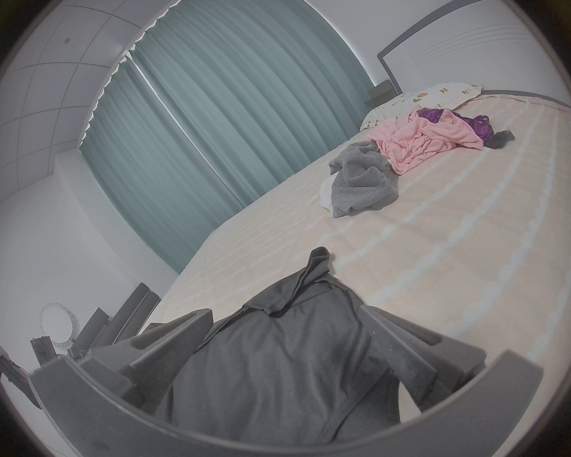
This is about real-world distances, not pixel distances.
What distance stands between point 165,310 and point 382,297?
2.518 feet

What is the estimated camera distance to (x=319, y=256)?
0.235m

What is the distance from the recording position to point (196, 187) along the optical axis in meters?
1.504

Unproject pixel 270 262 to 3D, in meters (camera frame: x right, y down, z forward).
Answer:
(-0.034, 0.075, 0.353)

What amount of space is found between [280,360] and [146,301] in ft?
7.817

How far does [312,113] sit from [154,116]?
156.3cm

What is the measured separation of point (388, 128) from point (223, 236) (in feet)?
2.995

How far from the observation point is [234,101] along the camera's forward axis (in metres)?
1.137

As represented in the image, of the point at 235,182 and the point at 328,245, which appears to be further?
the point at 235,182

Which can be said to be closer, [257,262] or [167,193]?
[257,262]

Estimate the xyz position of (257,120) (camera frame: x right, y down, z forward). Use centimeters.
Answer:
(-23.9, -94.0, 122.2)

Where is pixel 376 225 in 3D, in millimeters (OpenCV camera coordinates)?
(147, -5, 238)

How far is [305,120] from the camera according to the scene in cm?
122.7

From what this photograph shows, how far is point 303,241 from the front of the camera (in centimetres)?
33.7

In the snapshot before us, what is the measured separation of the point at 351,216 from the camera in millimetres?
298

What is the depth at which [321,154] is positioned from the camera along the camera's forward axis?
136.1 centimetres

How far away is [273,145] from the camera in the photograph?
4.365 feet

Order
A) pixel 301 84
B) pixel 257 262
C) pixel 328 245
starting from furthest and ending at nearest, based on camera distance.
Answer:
pixel 301 84, pixel 257 262, pixel 328 245

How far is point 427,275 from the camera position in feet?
0.433

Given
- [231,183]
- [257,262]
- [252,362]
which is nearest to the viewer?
[252,362]

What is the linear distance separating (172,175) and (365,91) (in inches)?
82.30

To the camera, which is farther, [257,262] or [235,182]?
[235,182]

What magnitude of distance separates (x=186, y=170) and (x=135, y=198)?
910 millimetres
